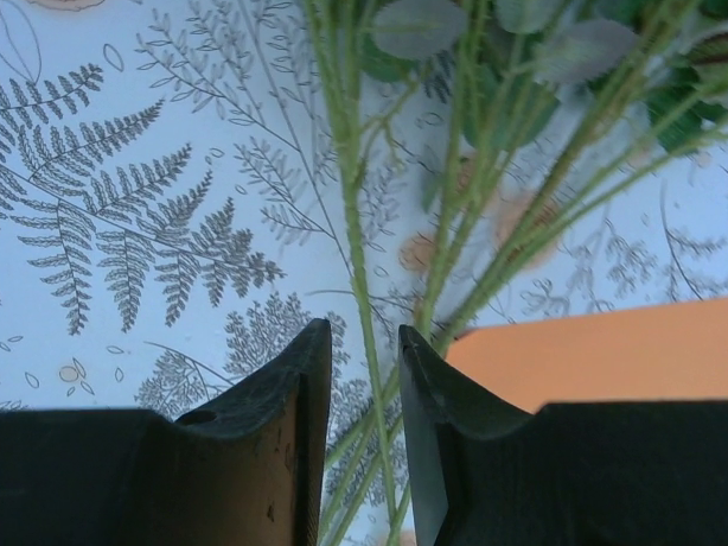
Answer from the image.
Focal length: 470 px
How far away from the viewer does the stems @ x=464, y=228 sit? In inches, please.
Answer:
8.5 inches
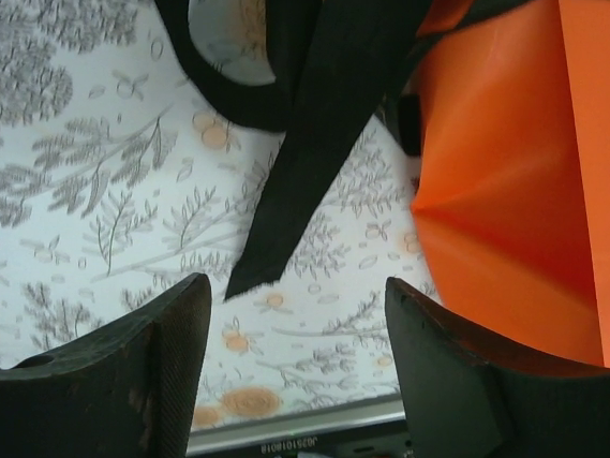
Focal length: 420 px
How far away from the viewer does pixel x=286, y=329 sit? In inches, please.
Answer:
9.5 inches
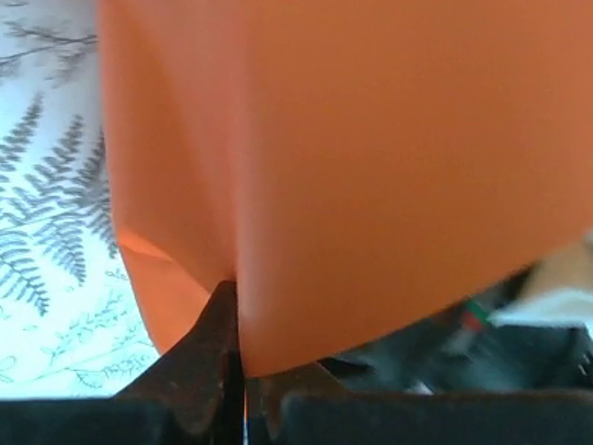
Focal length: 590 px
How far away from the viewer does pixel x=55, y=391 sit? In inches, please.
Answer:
11.0 inches
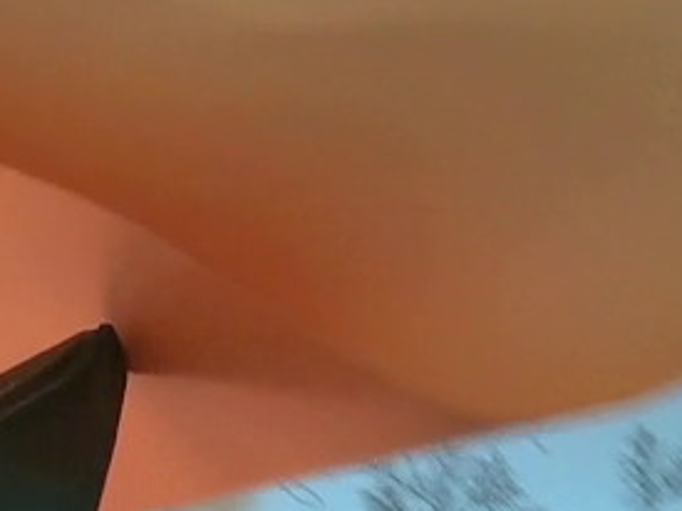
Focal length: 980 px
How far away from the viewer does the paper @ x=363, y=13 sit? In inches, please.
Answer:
5.6 inches
